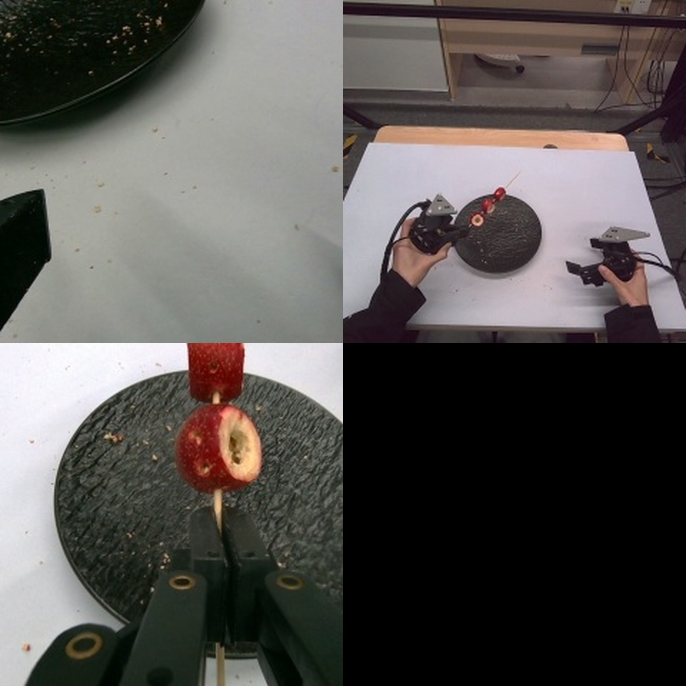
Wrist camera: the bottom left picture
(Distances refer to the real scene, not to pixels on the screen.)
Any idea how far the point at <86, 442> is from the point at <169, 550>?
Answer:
92 mm
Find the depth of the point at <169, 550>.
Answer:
184 mm
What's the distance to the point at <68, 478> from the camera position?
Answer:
194 mm
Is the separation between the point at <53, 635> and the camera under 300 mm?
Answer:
yes
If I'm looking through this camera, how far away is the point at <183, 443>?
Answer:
94 mm
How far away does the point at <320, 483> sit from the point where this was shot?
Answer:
208 mm
